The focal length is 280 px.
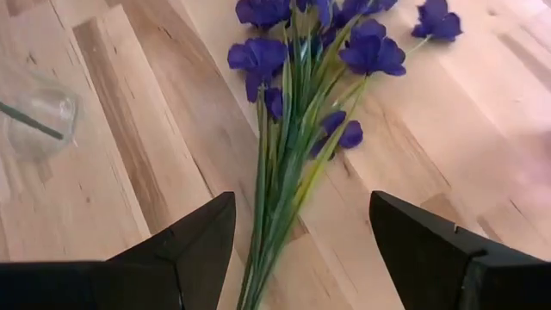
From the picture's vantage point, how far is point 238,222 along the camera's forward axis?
0.556 ft

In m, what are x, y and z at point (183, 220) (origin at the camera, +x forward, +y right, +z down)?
(0.078, -0.027, 0.018)

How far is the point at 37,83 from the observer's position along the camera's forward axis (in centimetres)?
21.0

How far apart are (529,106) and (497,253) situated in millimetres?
166

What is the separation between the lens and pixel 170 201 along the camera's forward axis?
0.579 ft

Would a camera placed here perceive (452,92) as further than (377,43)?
Yes

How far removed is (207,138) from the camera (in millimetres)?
186

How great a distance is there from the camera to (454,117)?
0.578ft

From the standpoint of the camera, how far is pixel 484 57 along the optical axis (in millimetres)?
185

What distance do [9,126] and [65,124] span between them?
0.043 metres

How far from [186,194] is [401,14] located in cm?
19.5

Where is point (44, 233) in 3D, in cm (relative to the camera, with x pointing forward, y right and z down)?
(17.8, -15.1, 5.1)

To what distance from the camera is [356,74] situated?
18.7cm

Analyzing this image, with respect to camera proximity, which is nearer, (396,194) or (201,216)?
(201,216)

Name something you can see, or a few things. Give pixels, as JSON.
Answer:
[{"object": "clear vase", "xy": [35, 112]}]

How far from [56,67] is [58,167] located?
8.2 centimetres

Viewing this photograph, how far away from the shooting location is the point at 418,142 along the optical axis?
0.174 meters

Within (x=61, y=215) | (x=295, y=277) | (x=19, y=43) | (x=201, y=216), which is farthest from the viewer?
(x=19, y=43)
